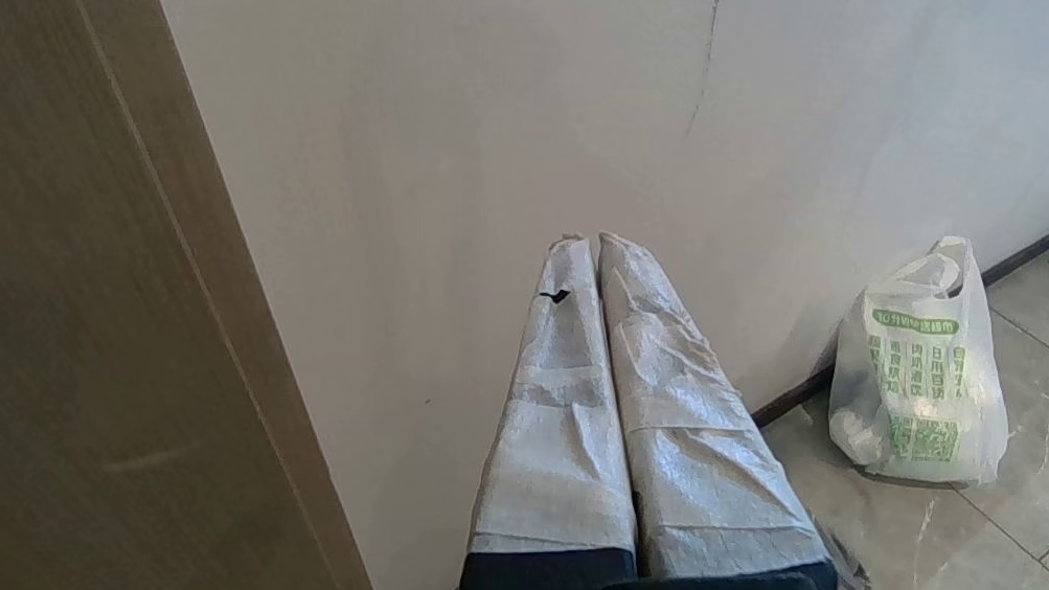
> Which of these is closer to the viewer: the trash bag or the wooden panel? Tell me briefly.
The wooden panel is closer.
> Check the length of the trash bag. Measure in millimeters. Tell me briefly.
I'd say 333 mm.
